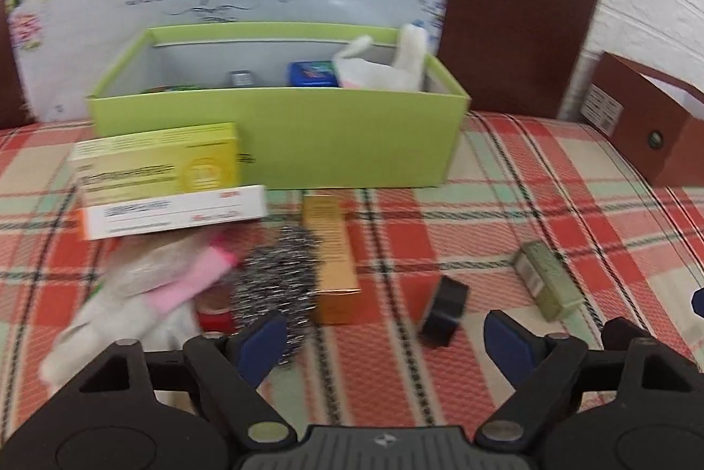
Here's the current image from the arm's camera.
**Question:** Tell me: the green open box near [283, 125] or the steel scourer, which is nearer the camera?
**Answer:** steel scourer

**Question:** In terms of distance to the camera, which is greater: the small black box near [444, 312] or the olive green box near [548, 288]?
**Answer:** olive green box

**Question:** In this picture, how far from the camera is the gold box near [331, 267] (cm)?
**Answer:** 22.6

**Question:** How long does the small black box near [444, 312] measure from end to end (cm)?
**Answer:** 4.2

